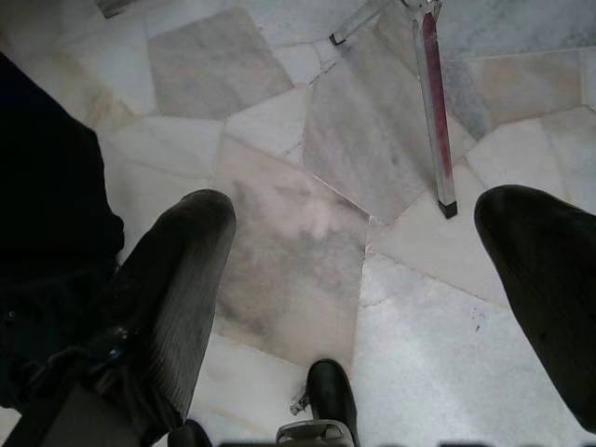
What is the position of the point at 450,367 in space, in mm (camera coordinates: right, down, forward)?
(239, 228, 591)

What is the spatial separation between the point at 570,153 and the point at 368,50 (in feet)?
1.33

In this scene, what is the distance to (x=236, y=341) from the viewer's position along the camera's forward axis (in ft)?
2.07

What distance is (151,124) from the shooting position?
2.513 feet

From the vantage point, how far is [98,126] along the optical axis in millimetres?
783

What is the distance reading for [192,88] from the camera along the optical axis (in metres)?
0.77

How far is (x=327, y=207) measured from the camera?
2.201ft

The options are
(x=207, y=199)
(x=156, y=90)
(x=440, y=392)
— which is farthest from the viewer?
(x=156, y=90)

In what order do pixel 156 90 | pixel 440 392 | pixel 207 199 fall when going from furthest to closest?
pixel 156 90, pixel 440 392, pixel 207 199

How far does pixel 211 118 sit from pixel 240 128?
0.07 meters

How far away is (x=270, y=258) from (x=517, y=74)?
1.846 feet

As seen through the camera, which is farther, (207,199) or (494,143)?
(494,143)

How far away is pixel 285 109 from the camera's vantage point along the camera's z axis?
731 millimetres

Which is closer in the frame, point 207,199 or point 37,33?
point 207,199

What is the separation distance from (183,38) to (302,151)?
1.228 ft

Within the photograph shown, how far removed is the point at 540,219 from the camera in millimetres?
78

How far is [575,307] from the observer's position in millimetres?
73

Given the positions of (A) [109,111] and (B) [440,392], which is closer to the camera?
(B) [440,392]

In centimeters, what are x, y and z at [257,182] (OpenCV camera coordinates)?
(-7.1, -7.0, 69.8)

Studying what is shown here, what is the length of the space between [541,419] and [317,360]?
1.116 ft

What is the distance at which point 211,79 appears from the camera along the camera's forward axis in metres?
0.77

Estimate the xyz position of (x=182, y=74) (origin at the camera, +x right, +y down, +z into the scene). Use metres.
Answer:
(-0.236, -0.301, 0.786)

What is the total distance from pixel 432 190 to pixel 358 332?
0.27 metres
